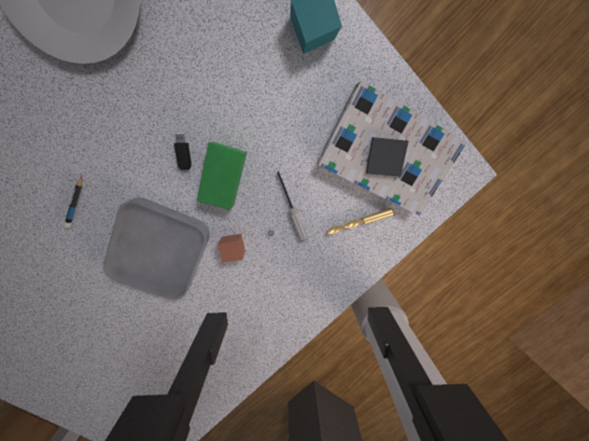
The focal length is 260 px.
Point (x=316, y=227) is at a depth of 44 centimetres.
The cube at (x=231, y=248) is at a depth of 41 centimetres.
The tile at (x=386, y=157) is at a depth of 37 centimetres.
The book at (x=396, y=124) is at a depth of 37 centimetres.
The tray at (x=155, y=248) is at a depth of 44 centimetres.
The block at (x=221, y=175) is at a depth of 37 centimetres.
